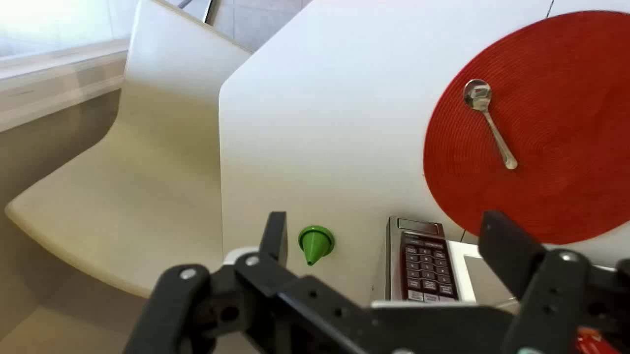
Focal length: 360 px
Input: Distance between the green cone at (x=316, y=243) and the point at (x=569, y=292) please
Measure in centimetres. Just the number.
Output: 59.1
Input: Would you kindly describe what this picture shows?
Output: It is a view from above, past a black gripper, of a white table holding a spoon on a round red mat, a small green cone and a device with a keypad, with a pale chair beside the table.
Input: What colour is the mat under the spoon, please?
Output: Red.
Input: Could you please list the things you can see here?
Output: A spoon, a round placemat, a small cone-shaped object, a device with a keypad, a table, a chair and a black gripper are in view.
Input: For this image, determine the depth of the green cone at (x=316, y=243). Measure in centimetres. Just the number.
Output: 67.1
